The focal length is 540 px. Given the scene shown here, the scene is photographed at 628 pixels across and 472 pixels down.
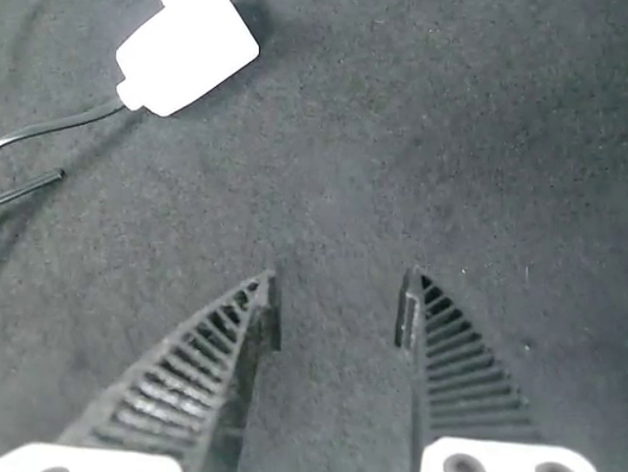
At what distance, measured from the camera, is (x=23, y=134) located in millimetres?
210

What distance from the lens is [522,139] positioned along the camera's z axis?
0.177 metres

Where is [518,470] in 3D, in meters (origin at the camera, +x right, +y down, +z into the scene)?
(0.030, 0.034, 0.080)

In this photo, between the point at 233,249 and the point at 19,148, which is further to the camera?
the point at 19,148

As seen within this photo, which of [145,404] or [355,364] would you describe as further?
[355,364]

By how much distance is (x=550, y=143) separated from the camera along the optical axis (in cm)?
17.4

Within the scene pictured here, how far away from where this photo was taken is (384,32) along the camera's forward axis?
0.192 metres

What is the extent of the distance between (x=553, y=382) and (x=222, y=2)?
171 mm

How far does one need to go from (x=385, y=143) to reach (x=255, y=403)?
0.105 metres

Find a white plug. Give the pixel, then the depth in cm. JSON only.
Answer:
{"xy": [189, 52], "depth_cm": 19.9}

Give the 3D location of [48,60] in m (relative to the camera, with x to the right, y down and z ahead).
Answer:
(-0.116, -0.077, 0.235)

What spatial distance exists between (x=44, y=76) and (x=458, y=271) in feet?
0.632

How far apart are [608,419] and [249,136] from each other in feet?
0.501

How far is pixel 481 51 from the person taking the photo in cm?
18.2

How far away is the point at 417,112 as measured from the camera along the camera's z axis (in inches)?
7.37

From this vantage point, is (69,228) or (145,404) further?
(69,228)

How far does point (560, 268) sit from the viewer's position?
0.172 m

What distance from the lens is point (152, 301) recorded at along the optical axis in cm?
21.4
